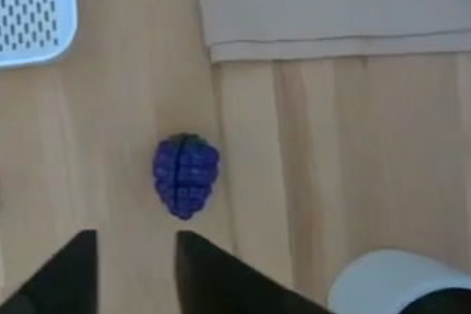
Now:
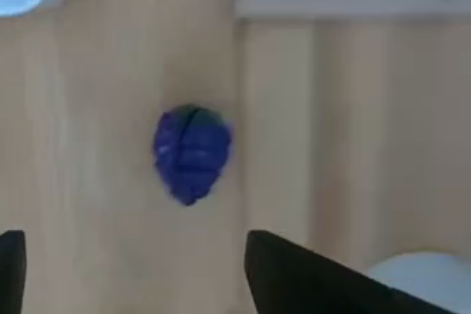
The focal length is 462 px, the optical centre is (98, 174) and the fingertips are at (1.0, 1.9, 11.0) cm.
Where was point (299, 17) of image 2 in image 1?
[262, 60]
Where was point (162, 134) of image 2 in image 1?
[160, 158]
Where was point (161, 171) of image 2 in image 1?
[160, 191]
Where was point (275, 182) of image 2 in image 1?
[257, 195]
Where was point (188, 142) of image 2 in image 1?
[183, 163]
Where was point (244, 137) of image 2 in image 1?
[227, 158]
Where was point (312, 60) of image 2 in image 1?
[276, 93]
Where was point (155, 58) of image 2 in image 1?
[149, 98]
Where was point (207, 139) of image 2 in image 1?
[199, 160]
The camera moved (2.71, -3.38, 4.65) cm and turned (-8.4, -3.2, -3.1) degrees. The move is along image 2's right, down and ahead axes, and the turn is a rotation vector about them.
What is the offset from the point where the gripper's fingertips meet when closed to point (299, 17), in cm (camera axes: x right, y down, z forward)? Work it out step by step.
In image 1: (262, 60)
Lens distortion: small
With the camera's turn undone = (262, 60) rotated by (8.4, 3.2, 3.1) degrees = (309, -8)
Disparity in y = -8 - 17 = -25 px
Pixels from centre = -8 - 174 = -182 px
Depth = (focal length * move down - pixels from centre * move ahead) / disparity = (462 * (-3.38) - (-182) * 4.65) / (-25) = (-1561.56 - (-846.3)) / (-25) = -715.26 / (-25) = 28.6 cm
Right of the camera = (x - centre x) * depth / focal length = (299 - 98) * 28.6 / 462 = 12.4 cm
Down from the camera = (y - centre y) * depth / focal length = (17 - 174) * 28.6 / 462 = -9.7 cm
Offset = (right, down, depth) - fingertips = (12.4, -9.7, 28.6) - (1.0, 1.9, 11.0) = (11.4, -11.6, 17.6) cm
Is that point where the fingertips would close? no
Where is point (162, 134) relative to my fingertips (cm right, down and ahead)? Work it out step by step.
In image 1: (160, 158)
Lens distortion: small
With the camera's turn undone = (160, 158) rotated by (8.4, 3.2, 3.1) degrees = (190, 93)
Disparity in y = 93 - 134 = -41 px
Pixels from centre = 93 - 174 = -81 px
Depth = (focal length * move down - pixels from centre * move ahead) / disparity = (462 * (-3.38) - (-81) * 4.65) / (-41) = (-1561.56 - (-376.65)) / (-41) = -1184.91 / (-41) = 28.9 cm
Right of the camera = (x - centre x) * depth / focal length = (162 - 98) * 28.9 / 462 = 4.0 cm
Down from the camera = (y - centre y) * depth / focal length = (134 - 174) * 28.9 / 462 = -2.5 cm
Offset = (right, down, depth) - fingertips = (4.0, -2.5, 28.9) - (1.0, 1.9, 11.0) = (3.0, -4.4, 17.9) cm
Is that point where the fingertips would close? no
